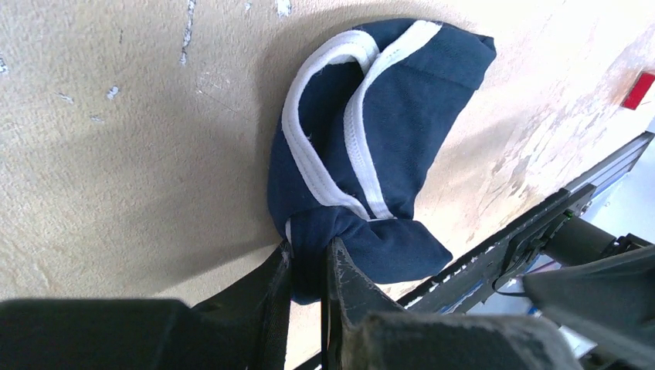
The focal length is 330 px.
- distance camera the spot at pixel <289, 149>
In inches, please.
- Around 4.7 inches.
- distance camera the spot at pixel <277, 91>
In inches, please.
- Around 4.4 inches.
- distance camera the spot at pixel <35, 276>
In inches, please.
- Around 3.9 inches.
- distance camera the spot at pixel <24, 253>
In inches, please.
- Around 3.7 inches.
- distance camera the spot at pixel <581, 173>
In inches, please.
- Around 16.9 inches.
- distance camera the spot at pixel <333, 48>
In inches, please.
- Around 4.3 inches.
